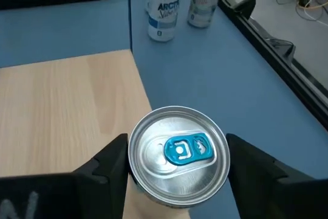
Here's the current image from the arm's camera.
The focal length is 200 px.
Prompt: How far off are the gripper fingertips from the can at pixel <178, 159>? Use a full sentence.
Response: The distance separating the can at pixel <178, 159> from the fingertips is 1.6 centimeters.

